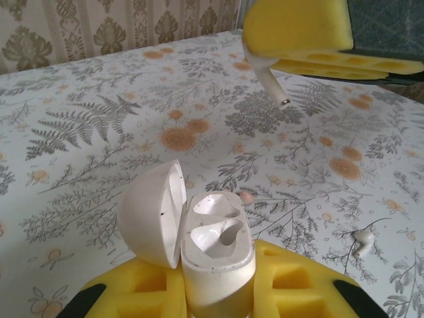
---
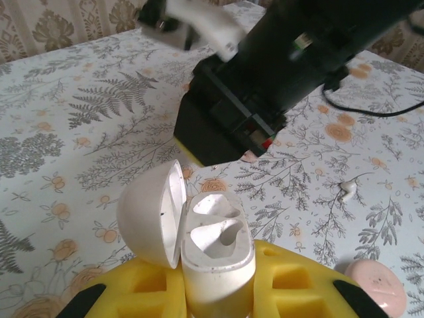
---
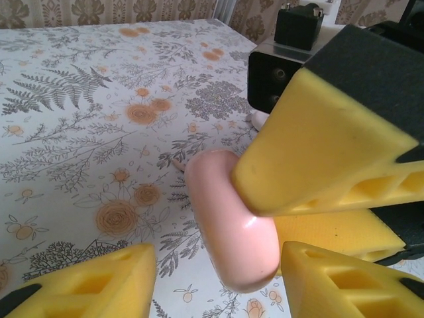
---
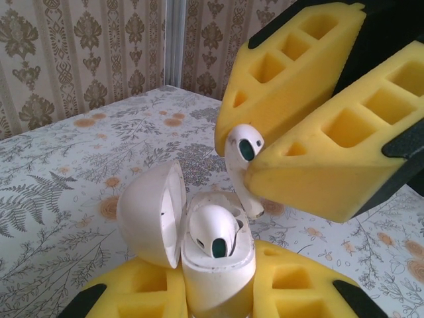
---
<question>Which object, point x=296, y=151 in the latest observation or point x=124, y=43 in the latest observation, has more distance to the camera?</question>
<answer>Between point x=296, y=151 in the latest observation and point x=124, y=43 in the latest observation, the one lying at greater depth is point x=124, y=43 in the latest observation.</answer>
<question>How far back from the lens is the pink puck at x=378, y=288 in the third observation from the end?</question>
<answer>Looking through the camera, the pink puck at x=378, y=288 in the third observation from the end is about 21.6 cm away.</answer>
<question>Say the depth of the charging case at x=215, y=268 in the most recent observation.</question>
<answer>The charging case at x=215, y=268 in the most recent observation is at a depth of 6.2 cm.</answer>
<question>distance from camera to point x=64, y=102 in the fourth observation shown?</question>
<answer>In camera coordinates, point x=64, y=102 in the fourth observation shown has a depth of 53.6 cm.</answer>
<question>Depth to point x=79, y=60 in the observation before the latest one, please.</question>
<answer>The camera is separated from point x=79, y=60 in the observation before the latest one by 42.4 cm.</answer>
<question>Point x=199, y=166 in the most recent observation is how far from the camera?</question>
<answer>The camera's distance to point x=199, y=166 in the most recent observation comes out to 45.3 cm.</answer>
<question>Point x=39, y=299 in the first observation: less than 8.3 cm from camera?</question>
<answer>no</answer>
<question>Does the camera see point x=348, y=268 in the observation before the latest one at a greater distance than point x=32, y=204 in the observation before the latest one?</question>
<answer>no</answer>
